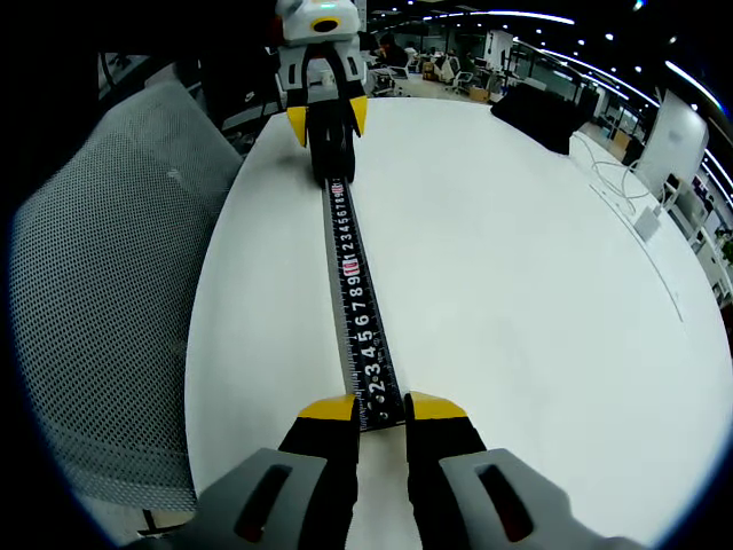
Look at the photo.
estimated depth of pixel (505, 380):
5.0 inches
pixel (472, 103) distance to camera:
20.5 inches
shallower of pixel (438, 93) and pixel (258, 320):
Pixel (258, 320)
